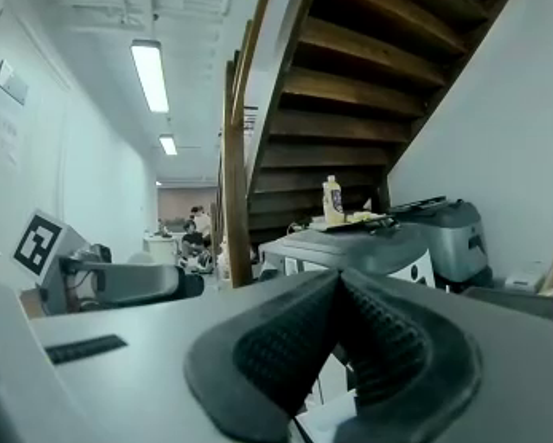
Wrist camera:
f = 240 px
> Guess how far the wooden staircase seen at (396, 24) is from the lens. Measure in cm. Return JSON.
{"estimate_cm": 87.1}
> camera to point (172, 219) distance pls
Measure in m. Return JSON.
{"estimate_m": 6.111}
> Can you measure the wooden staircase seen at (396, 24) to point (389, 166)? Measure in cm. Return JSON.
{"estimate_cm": 133.3}
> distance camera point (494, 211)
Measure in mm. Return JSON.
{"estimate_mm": 1167}
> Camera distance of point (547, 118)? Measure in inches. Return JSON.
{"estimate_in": 28.0}
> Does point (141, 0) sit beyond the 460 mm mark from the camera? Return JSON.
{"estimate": true}
